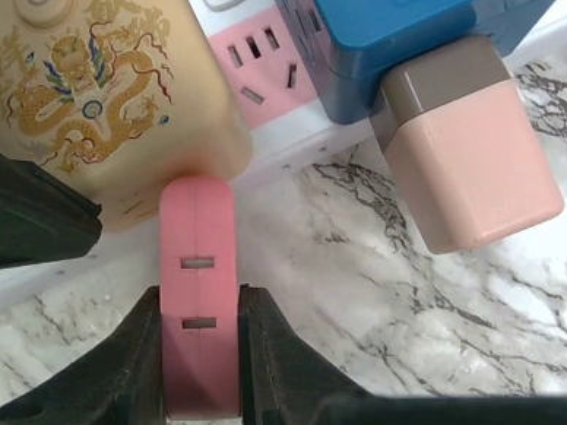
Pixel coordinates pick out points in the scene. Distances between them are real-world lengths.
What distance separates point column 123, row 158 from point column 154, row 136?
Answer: 0.8 centimetres.
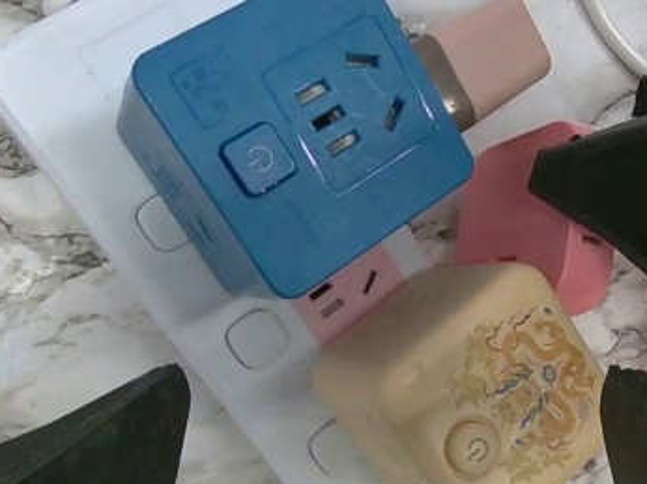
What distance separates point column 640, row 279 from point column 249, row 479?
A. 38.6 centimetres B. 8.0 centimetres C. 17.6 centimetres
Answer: C
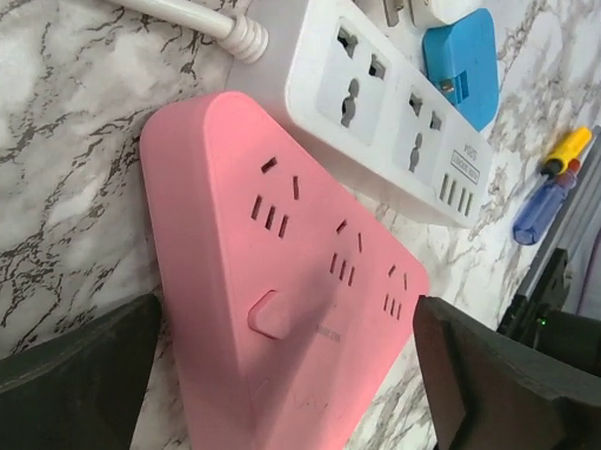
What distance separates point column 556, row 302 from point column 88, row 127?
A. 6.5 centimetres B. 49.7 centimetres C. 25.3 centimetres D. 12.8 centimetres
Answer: B
